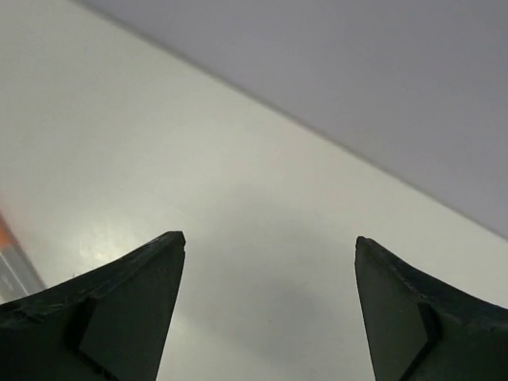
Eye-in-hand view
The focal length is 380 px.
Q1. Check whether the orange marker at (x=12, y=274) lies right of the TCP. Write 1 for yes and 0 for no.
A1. 0

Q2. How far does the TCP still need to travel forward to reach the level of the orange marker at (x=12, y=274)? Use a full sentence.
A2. The forward offset of the orange marker at (x=12, y=274) from the gripper's fingertips along the gripper's pointing direction is 5.4cm.

